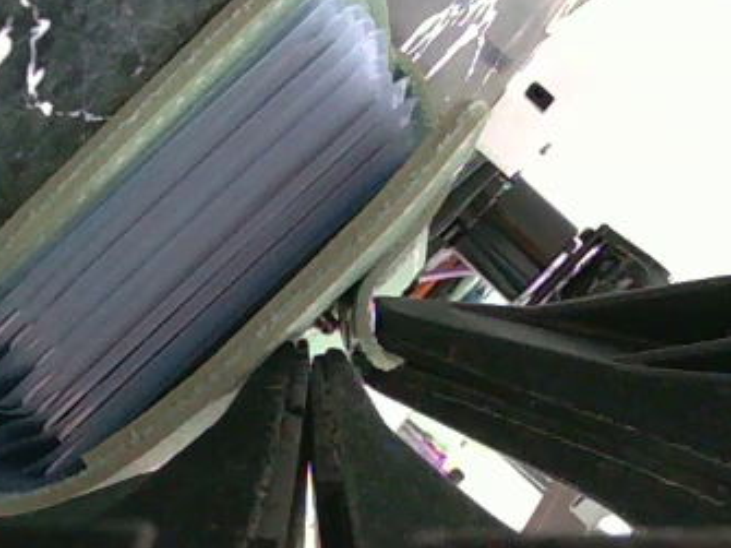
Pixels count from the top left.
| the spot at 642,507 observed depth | 12.9cm. |
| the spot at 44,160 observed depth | 9.4cm. |
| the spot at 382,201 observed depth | 12.1cm. |
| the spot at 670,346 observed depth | 15.7cm. |
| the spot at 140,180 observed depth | 10.4cm. |
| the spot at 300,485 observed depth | 9.2cm. |
